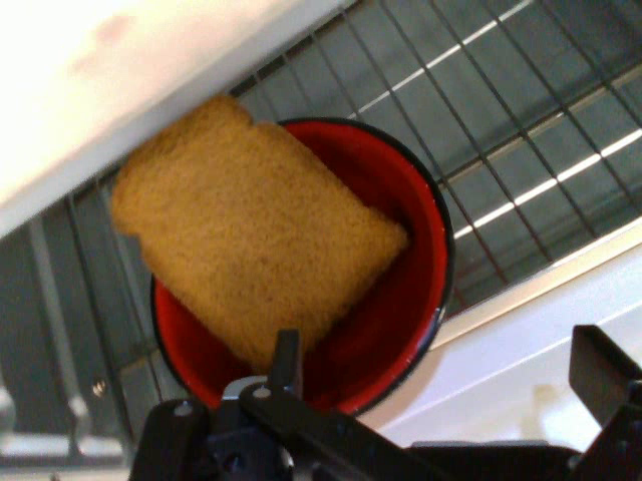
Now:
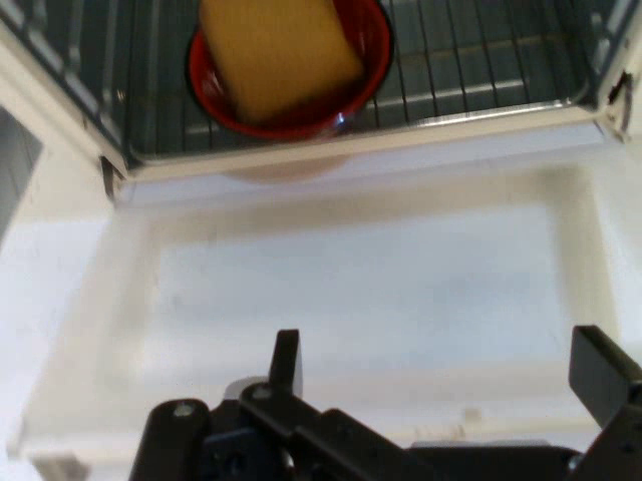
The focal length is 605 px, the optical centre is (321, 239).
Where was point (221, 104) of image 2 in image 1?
[226, 374]
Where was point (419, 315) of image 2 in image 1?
out of view
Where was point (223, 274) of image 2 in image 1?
out of view
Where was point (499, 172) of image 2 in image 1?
out of view
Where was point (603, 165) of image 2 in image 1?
out of view
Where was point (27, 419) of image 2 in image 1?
out of view
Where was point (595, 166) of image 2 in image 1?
out of view
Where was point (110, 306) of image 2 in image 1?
out of view
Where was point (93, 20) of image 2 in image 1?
[19, 317]
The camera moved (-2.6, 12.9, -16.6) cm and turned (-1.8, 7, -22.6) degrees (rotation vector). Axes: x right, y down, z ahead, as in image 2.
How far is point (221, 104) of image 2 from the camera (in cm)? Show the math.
Same point in image 1: (226, 374)
Lens distortion: small
Corrected for the turn = (226, 374) rotated by (1.8, -7, 22.6) degrees = (108, 296)
Parallax in y = 296 - 104 = 192 px
Pixels from centre = 296 - 239 = 57 px
Depth = (focal length * move down - pixels from centre * move ahead) / parallax = (605 * 12.9 - 57 * (-16.6)) / 192 = (7804.5 - (-946.2)) / 192 = 8750.7 / 192 = 45.6 cm
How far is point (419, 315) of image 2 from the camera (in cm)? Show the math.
Same point in image 1: out of view, so can't triangulate
Depth ≈ 47.2 cm
